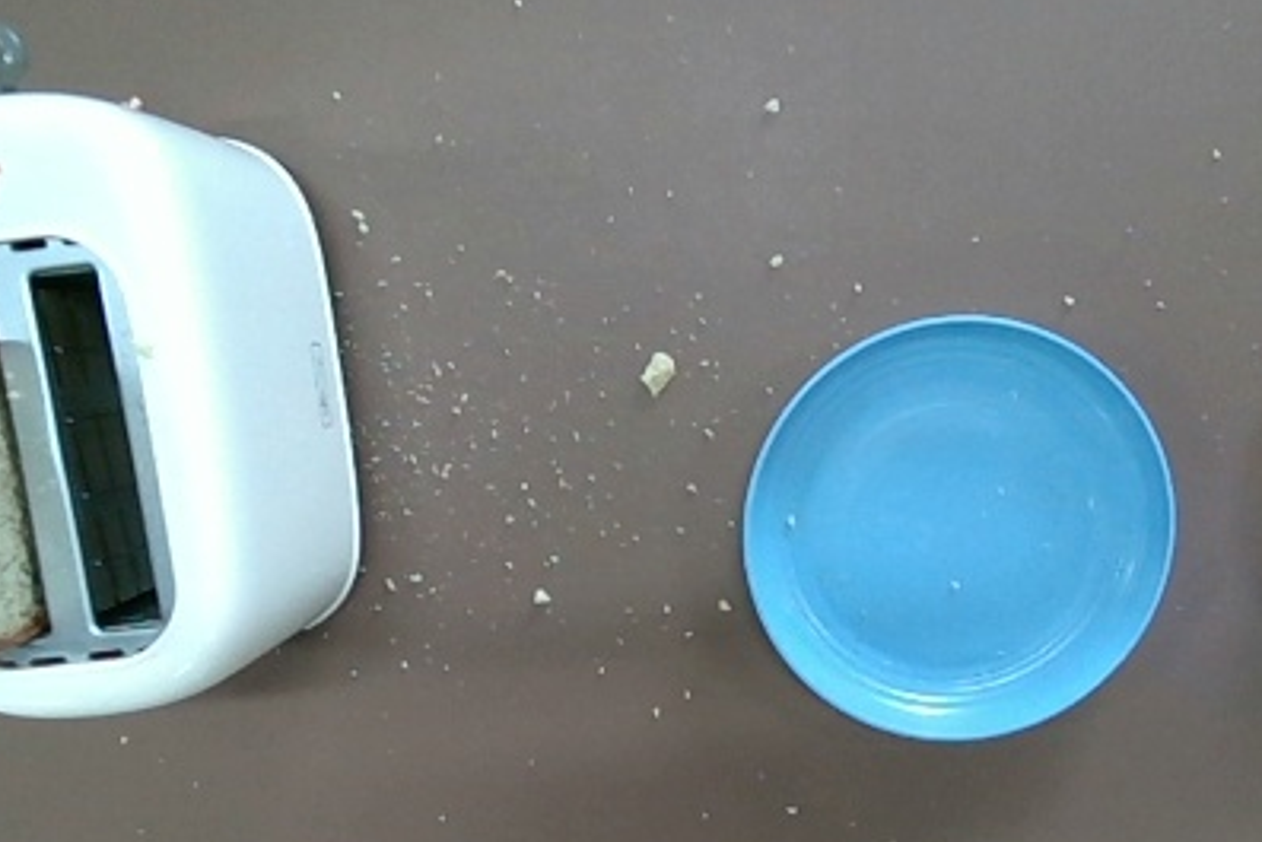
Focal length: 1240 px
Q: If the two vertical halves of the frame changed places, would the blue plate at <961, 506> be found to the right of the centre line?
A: No.
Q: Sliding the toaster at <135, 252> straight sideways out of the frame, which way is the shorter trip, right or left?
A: Left.
